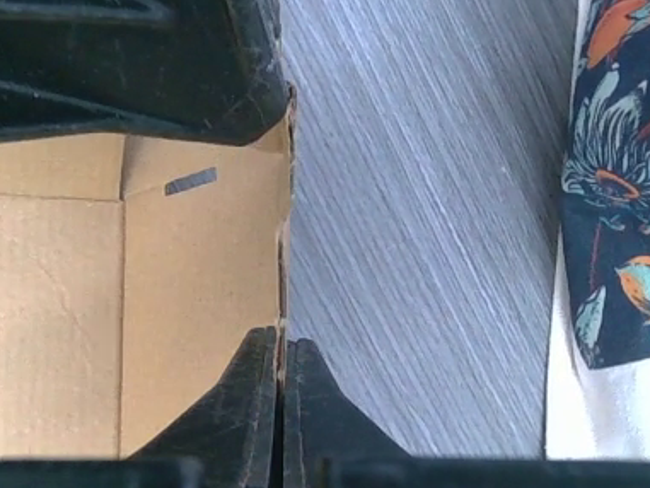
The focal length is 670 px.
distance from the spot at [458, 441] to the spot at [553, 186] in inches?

About 4.7 inches.

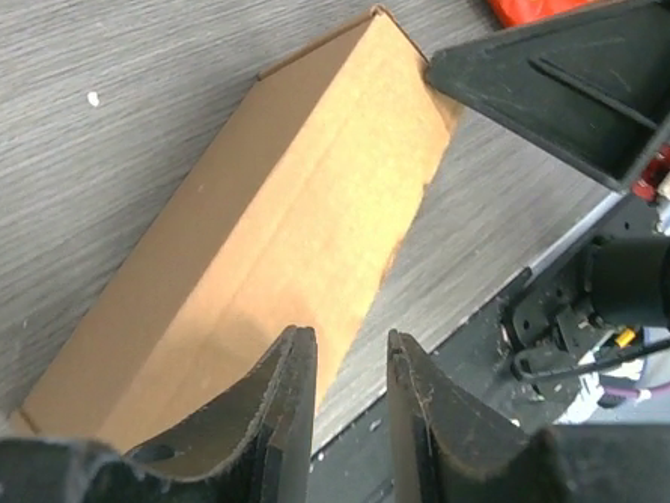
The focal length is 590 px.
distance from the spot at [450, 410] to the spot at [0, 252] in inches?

About 7.6 inches.

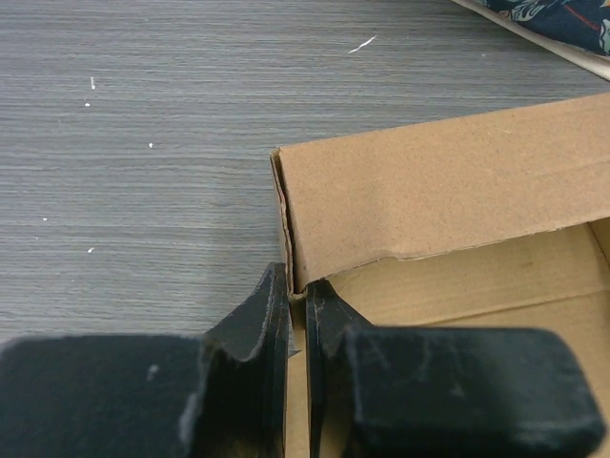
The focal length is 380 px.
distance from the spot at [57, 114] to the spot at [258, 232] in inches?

About 6.2 inches.

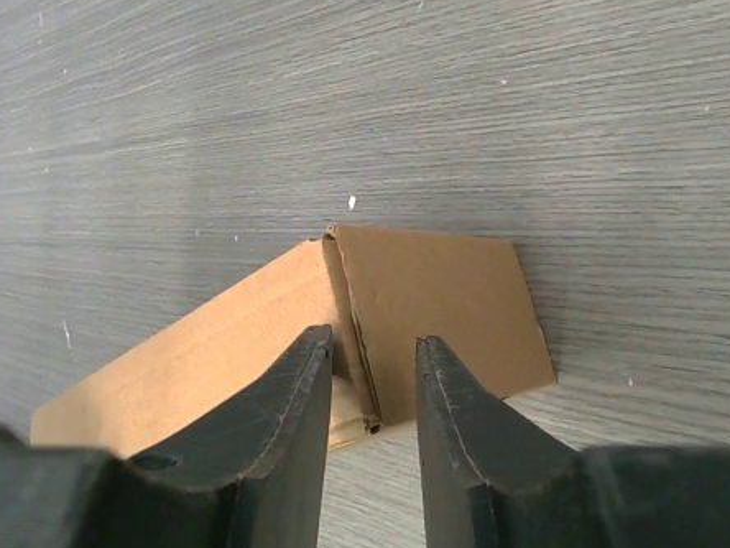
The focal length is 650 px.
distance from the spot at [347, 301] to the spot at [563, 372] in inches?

About 3.7 inches.

